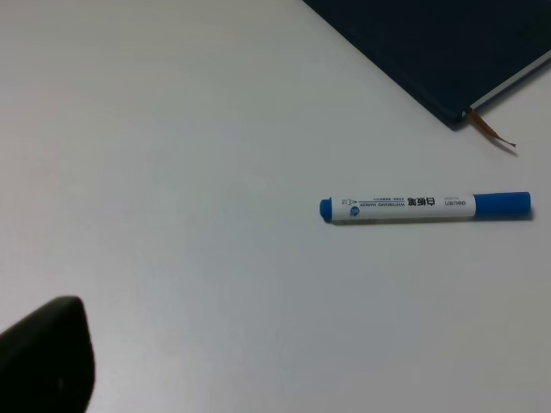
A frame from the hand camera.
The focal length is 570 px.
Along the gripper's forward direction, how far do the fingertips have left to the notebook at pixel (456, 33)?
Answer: 38.2 centimeters
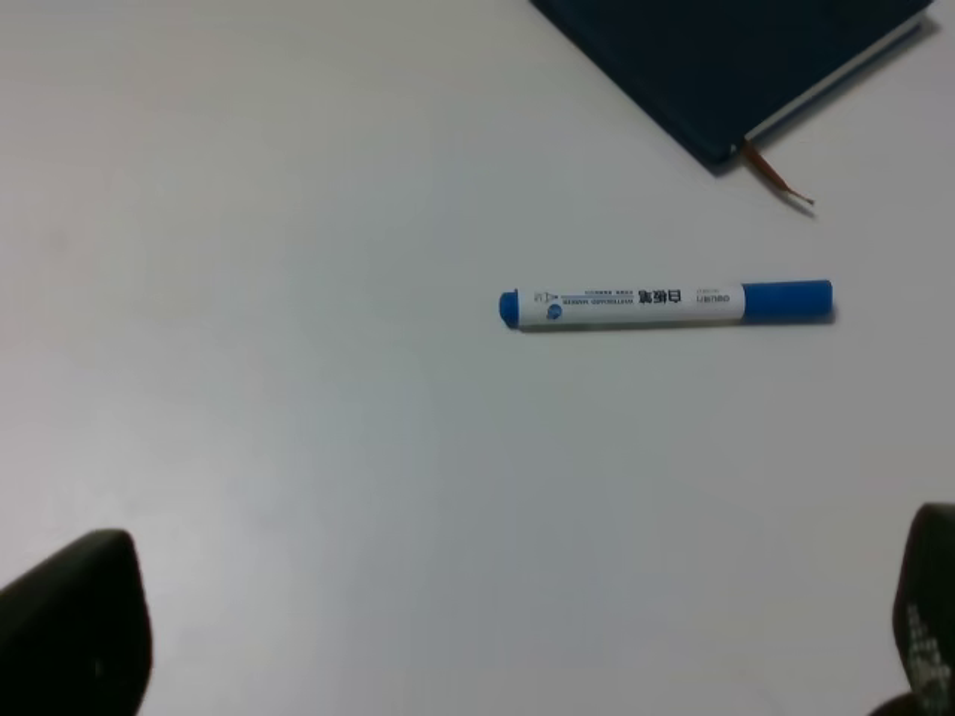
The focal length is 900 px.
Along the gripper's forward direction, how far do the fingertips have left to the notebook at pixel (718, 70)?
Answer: 35.5 centimeters
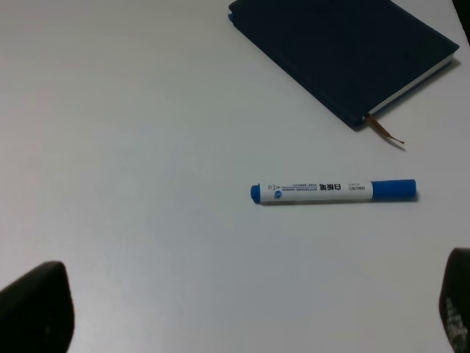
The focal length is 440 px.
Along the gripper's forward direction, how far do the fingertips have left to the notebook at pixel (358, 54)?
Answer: 38.2 centimeters
